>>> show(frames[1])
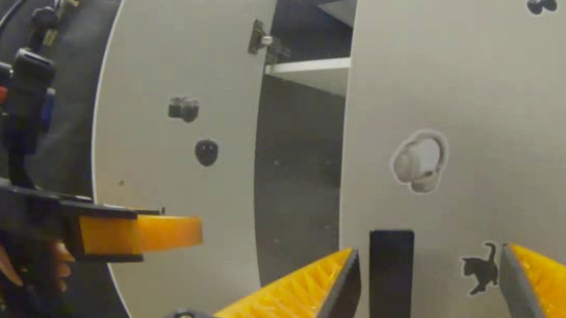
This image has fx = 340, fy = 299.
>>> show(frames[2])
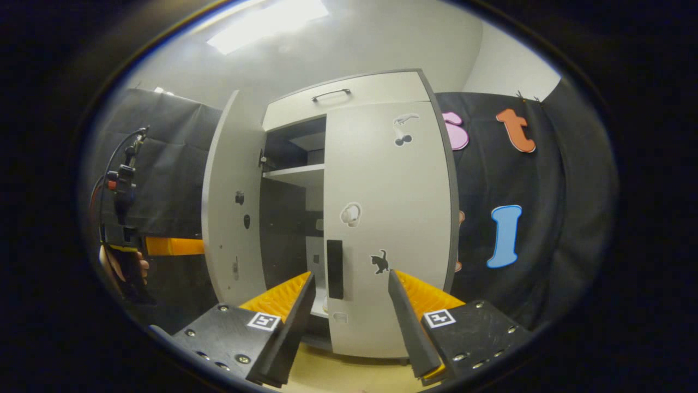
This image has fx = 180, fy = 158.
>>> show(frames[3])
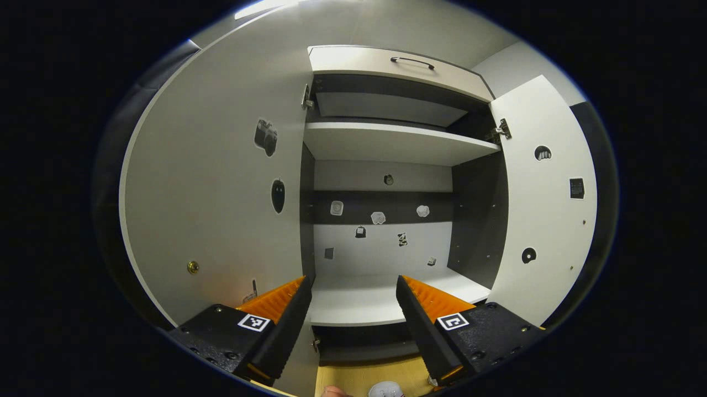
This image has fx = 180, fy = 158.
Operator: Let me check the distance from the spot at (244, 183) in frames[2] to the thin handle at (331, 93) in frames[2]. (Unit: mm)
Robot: Approx. 366 mm.
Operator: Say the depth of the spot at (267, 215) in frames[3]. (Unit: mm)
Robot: Approx. 168 mm.
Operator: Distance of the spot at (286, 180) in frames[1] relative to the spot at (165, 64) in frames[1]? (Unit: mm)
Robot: Approx. 316 mm.
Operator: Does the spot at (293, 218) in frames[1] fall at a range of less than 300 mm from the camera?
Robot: No.
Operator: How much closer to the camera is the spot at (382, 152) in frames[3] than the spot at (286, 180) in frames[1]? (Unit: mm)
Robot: 157 mm.
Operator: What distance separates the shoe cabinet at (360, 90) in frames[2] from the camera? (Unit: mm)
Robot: Approx. 377 mm.
